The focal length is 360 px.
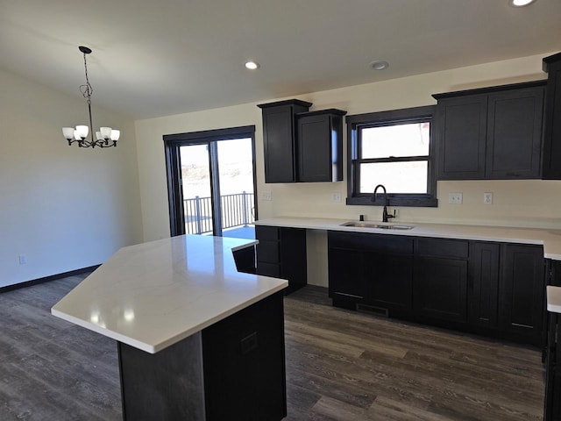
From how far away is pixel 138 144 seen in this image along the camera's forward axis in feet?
20.4

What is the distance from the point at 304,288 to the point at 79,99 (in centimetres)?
432

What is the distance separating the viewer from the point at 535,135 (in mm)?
2879

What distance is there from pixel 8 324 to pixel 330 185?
12.3ft

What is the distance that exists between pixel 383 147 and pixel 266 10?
6.47 feet

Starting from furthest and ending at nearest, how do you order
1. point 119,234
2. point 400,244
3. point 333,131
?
point 119,234, point 333,131, point 400,244

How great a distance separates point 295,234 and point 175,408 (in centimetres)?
290

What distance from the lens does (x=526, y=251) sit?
277 cm

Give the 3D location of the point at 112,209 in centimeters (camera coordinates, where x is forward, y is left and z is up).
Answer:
(589, 276, 2)

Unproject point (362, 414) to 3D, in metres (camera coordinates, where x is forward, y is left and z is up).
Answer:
(2.16, -0.49, -1.23)

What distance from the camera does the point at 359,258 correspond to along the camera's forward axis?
3605 millimetres

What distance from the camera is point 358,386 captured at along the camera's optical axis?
2439mm

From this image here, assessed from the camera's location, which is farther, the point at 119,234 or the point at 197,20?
the point at 119,234

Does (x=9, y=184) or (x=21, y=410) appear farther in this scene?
(x=9, y=184)

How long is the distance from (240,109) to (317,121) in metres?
1.49

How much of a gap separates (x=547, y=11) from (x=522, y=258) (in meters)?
1.79

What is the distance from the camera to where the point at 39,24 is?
134 inches

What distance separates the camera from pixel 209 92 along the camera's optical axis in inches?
183

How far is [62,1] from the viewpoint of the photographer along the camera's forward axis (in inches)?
117

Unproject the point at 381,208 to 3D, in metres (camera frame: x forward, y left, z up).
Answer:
(4.04, -1.14, 0.02)

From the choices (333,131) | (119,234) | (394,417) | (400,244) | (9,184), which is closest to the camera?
(394,417)

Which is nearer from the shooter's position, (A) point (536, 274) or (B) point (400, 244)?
(A) point (536, 274)

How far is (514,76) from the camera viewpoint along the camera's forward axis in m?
3.20
